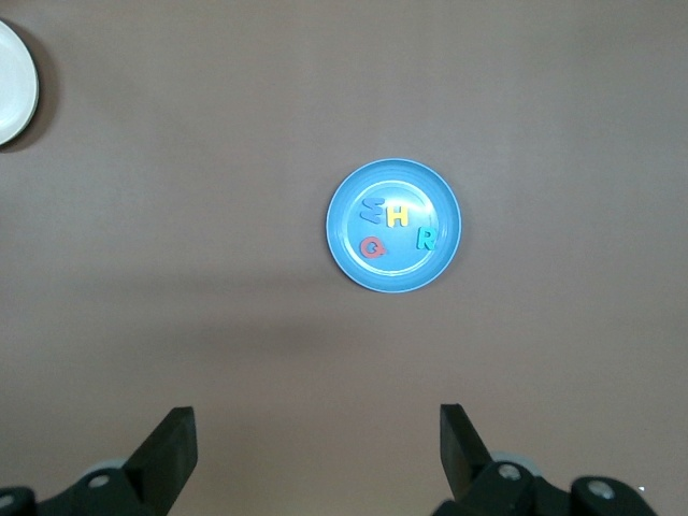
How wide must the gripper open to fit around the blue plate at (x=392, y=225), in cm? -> 19.8
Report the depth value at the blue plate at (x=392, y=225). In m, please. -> 0.628
